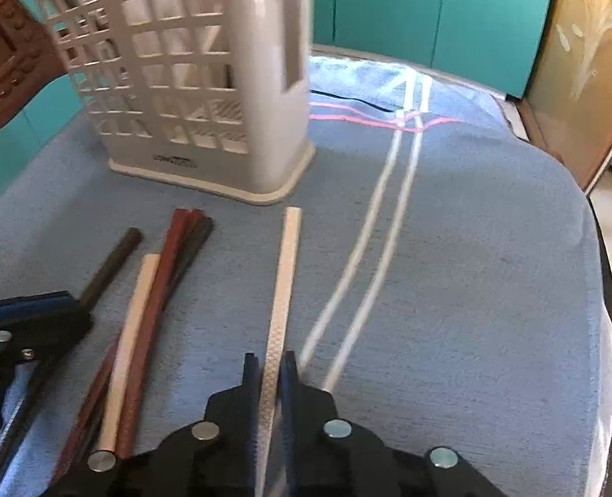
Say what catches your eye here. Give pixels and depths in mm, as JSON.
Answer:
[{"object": "white chopstick", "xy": [285, 273], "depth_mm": 148}]

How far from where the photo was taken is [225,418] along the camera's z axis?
0.081 meters

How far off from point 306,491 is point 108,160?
0.227 metres

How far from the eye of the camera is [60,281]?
0.145 m

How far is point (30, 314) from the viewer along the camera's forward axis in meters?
0.098

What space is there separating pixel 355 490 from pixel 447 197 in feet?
0.519

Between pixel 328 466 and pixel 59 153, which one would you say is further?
pixel 59 153

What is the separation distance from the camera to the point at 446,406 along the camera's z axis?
0.116 m

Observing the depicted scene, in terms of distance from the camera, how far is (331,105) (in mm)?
238

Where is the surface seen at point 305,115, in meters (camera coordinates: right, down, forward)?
(0.001, -0.074, 0.180)

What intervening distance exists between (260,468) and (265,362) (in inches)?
1.59

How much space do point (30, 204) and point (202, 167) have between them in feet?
0.422

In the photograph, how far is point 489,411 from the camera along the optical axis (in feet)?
0.371

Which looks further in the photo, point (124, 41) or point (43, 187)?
point (43, 187)

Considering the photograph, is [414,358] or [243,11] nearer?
[243,11]

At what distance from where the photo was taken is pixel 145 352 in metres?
0.117

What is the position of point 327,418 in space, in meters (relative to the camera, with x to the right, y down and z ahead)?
(0.007, 0.045, 0.082)

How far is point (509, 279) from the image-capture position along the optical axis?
14.6cm
